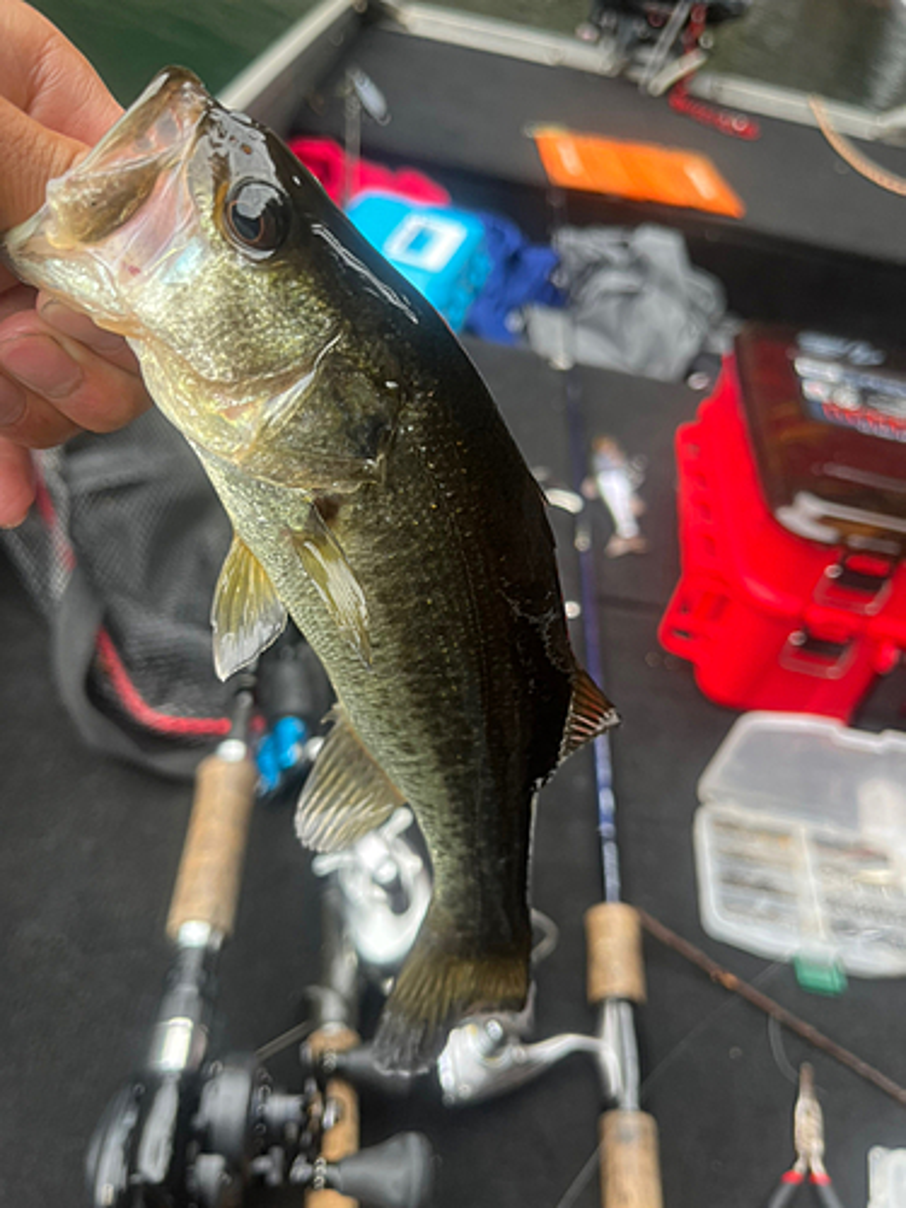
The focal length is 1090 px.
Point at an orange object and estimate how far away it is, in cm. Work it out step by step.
Position in the image: (636, 172)
Endpoints: (537, 146), (742, 204)
Size in the image = √((742 − 537)² + (204 − 146)²) = 213 px
Real size ≈ 18.9 cm
Depth = focal length × real size ÷ size in the image = 1090 × 18.9 ÷ 213 = 96.7 cm
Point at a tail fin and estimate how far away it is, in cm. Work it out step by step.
Position in the image: (445, 991)
Endpoints: (375, 1057), (530, 938)
Size in the image = √((530 − 375)² + (1057 − 938)²) = 195 px
Real size ≈ 5.5 cm
Depth = focal length × real size ÷ size in the image = 1090 × 5.5 ÷ 195 = 30.7 cm
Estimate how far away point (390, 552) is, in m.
0.26
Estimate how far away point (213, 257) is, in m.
0.25
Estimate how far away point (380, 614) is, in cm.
26.7
